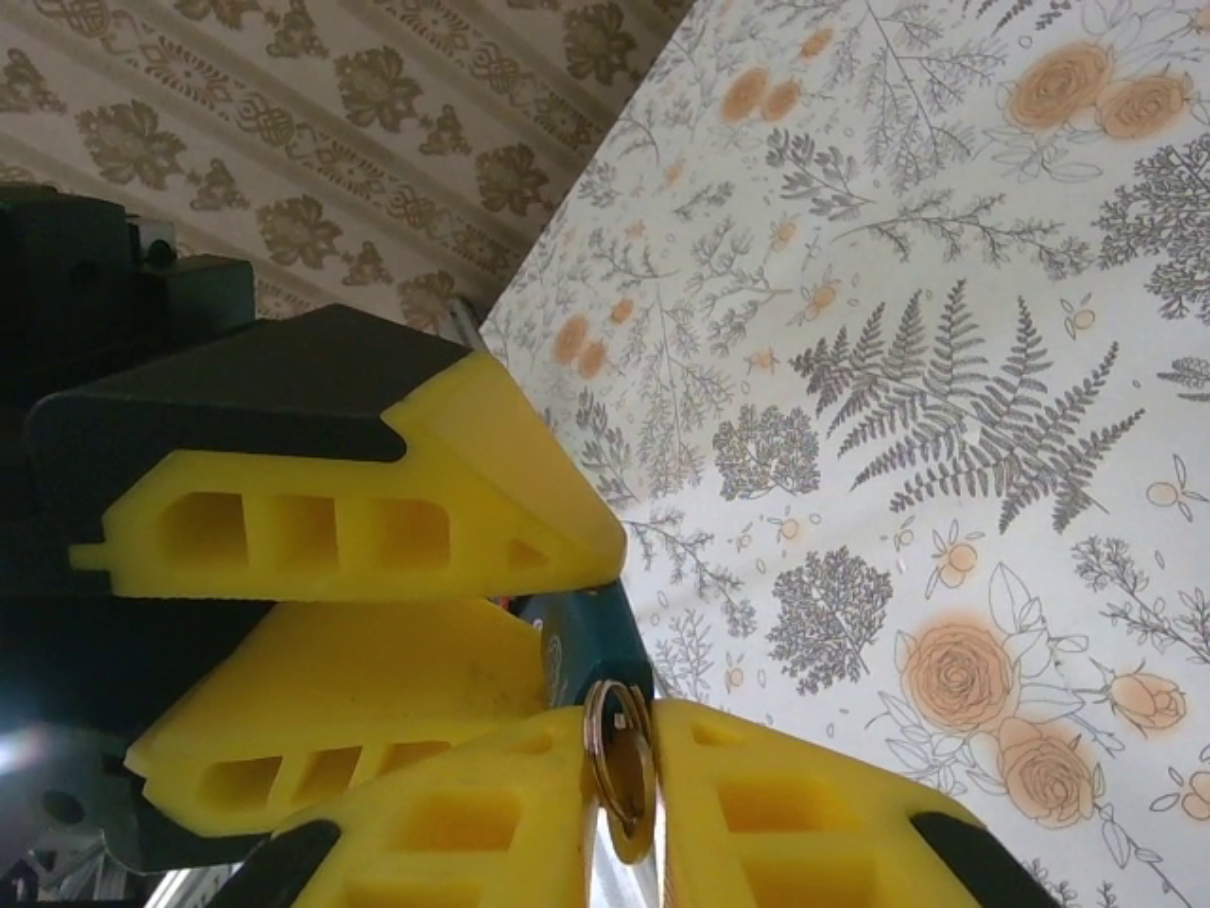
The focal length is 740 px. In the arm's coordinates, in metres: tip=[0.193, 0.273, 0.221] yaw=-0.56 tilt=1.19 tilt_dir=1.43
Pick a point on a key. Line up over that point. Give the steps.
Key: pixel (621, 776)
Where the gripper would land: (1130, 832)
Gap right in the picture ≈ 0.005 m (measured in the arm's xy plane; from this camera angle, the point appears left of the landing spot)
Gap up in the picture ≈ -0.006 m (measured in the arm's xy plane; from this camera angle, the point appears above the landing spot)
Picture right, in the arm's axes = (cos(yaw), sin(yaw)) = (cos(-0.56), sin(-0.56)) = (0.847, -0.531)
Picture up, in the arm's axes = (-sin(yaw), cos(yaw)) = (0.531, 0.847)
Move = gap right × picture right + gap up × picture up = 0.005 × (0.847, -0.531) + (-0.006) × (0.531, 0.847) = (0.001, -0.008) m
New position = tip + move = (0.193, 0.273) + (0.001, -0.008) = (0.194, 0.265) m
Length of the move = √(0.001² + (-0.008)²) = 0.008 m
Lined up to begin with (within 0.02 m)? 0.008 < 0.02, so yes
